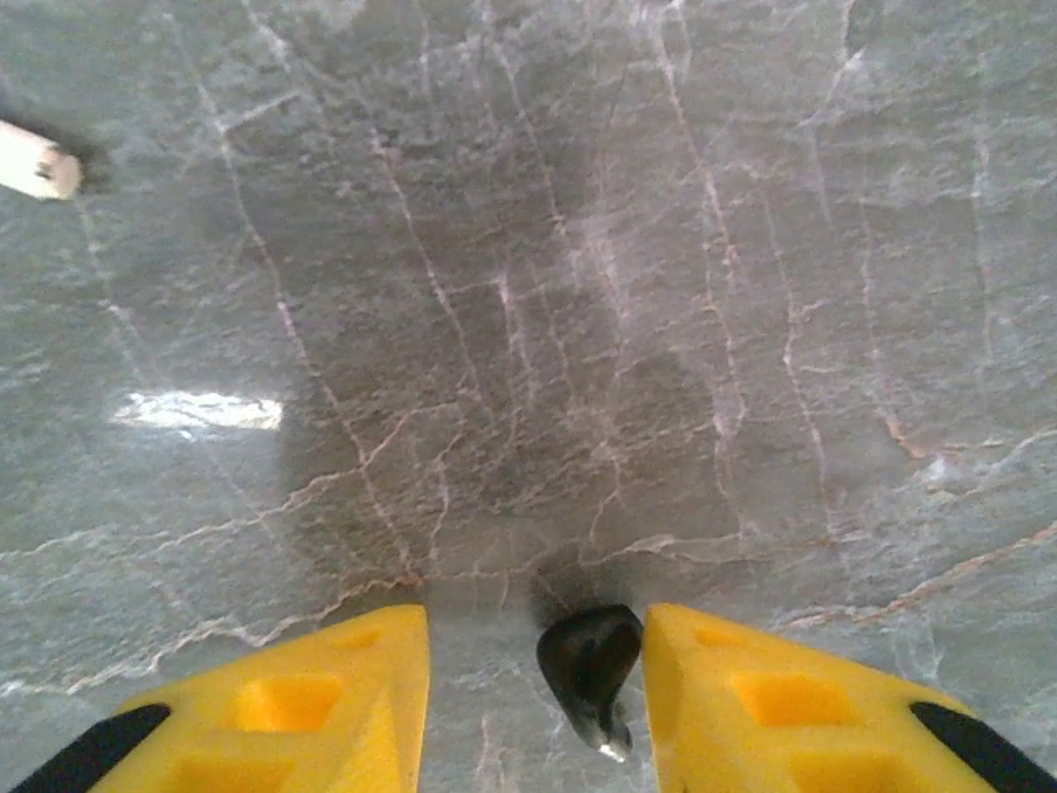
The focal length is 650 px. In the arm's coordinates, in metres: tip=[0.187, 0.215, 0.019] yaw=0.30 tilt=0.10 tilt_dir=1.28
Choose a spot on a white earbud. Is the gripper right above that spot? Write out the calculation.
White earbud: pixel (33, 162)
Where the gripper would land: (535, 606)
Gap right in the image ≈ -0.052 m
Gap up in the image ≈ 0.064 m
Image right, in the arm's axes = (cos(yaw), sin(yaw)) = (cos(0.30), sin(0.30)) = (0.955, 0.296)
Image up, in the arm's axes = (-sin(yaw), cos(yaw)) = (-0.296, 0.955)
Move = gap right × image right + gap up × image up = -0.052 × (0.955, 0.296) + 0.064 × (-0.296, 0.955) = (-0.069, 0.046) m
Target = tip + move = (0.187, 0.215) + (-0.069, 0.046) = (0.118, 0.261) m
Length of the move = √((-0.069)² + 0.046²) = 0.083 m
Lined up (within 0.02 m)? 0.083 ≥ 0.02, so no
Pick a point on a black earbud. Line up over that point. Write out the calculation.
Black earbud: pixel (590, 663)
Where the gripper would land: (535, 606)
Gap right in the image ≈ 0.008 m
Gap up in the image ≈ -0.006 m
Image right, in the arm's axes = (cos(yaw), sin(yaw)) = (cos(0.30), sin(0.30)) = (0.955, 0.296)
Image up, in the arm's axes = (-sin(yaw), cos(yaw)) = (-0.296, 0.955)
Move = gap right × image right + gap up × image up = 0.008 × (0.955, 0.296) + (-0.006) × (-0.296, 0.955) = (0.009, -0.003) m
Target = tip + move = (0.187, 0.215) + (0.009, -0.003) = (0.196, 0.212) m
Length of the move = √(0.009² + (-0.003)²) = 0.009 m
Lined up to begin with (within 0.02 m)? 0.009 < 0.02, so yes
